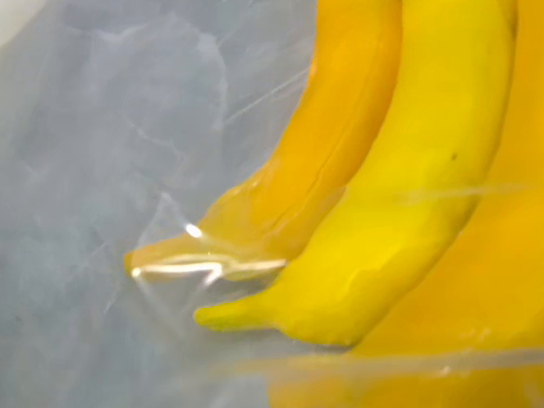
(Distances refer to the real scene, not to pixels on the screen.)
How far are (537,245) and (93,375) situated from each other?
0.551 feet

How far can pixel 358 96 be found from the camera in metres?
0.162

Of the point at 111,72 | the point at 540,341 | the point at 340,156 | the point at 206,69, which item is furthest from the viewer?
the point at 111,72

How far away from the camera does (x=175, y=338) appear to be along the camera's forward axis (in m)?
0.202

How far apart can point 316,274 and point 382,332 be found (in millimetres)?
24

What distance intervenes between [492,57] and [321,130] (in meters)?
0.053

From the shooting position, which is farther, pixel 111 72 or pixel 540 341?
pixel 111 72

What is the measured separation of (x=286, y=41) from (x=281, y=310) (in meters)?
0.109

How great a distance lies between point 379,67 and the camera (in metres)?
0.161

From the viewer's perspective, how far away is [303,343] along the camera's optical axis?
0.171m

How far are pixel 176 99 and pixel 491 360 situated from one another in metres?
0.172

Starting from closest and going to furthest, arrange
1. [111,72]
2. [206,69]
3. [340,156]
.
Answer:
[340,156] < [206,69] < [111,72]

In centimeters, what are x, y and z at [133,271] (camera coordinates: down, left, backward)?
(2.5, 5.5, -22.3)

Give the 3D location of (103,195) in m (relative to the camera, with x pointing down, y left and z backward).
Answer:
(-0.004, 0.075, -0.251)

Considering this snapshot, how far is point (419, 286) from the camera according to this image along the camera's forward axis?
0.138m

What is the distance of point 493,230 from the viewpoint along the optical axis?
0.428 feet

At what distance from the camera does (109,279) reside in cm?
23.0

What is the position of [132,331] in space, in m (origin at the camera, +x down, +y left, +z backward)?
(0.045, 0.053, -0.214)

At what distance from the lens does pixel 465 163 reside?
0.452 feet

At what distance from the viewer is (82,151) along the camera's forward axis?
10.71 inches

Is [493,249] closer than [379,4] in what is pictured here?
Yes

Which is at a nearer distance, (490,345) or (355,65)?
(490,345)

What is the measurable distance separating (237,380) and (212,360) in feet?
0.042
